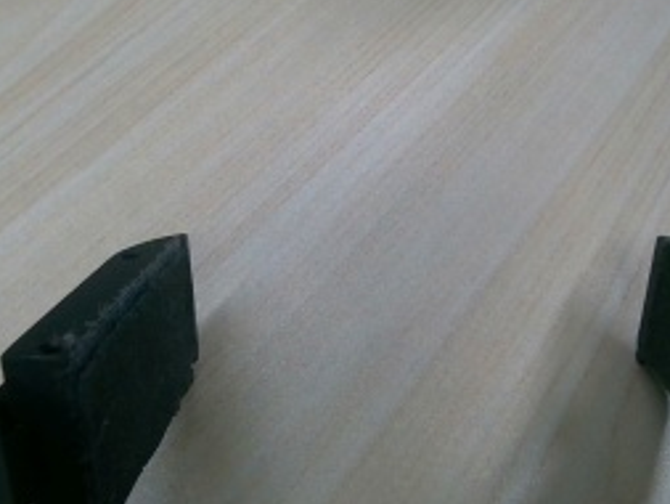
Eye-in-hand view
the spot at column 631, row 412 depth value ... 9.7 cm
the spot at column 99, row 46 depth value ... 14.1 cm
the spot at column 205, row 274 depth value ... 11.2 cm
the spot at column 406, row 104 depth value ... 12.8 cm
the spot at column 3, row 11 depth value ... 14.8 cm
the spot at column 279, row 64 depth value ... 13.5 cm
